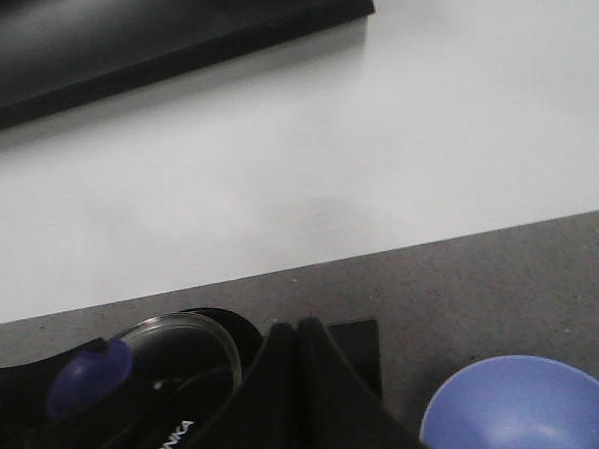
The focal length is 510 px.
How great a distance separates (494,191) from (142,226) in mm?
410

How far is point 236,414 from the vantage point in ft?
0.250

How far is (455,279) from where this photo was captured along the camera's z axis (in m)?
0.560

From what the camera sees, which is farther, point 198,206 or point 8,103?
point 198,206

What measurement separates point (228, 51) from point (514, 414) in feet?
1.186

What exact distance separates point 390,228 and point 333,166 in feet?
0.373

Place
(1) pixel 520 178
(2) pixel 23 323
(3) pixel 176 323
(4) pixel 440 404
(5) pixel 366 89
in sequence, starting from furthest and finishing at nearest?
(2) pixel 23 323, (1) pixel 520 178, (5) pixel 366 89, (3) pixel 176 323, (4) pixel 440 404

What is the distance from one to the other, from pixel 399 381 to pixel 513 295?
148 millimetres

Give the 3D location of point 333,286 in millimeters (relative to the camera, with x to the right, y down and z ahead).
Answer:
(41, 75, 612)

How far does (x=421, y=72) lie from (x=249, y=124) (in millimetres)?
173

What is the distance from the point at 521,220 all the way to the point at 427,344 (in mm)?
188

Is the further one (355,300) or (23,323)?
(23,323)

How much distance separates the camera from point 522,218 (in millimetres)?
579

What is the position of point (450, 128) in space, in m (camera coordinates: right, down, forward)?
(0.149, -0.095, 0.503)

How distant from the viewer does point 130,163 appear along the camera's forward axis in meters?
0.554

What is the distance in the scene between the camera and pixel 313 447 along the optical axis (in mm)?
76

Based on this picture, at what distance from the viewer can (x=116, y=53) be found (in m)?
0.411

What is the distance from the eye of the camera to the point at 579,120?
490mm

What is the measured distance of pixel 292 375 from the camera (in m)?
0.089

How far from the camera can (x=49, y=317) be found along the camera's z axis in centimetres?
75.0

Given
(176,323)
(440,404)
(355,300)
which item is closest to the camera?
(440,404)

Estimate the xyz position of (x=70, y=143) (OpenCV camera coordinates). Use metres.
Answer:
(-0.242, -0.086, 0.540)

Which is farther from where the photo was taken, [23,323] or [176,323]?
[23,323]
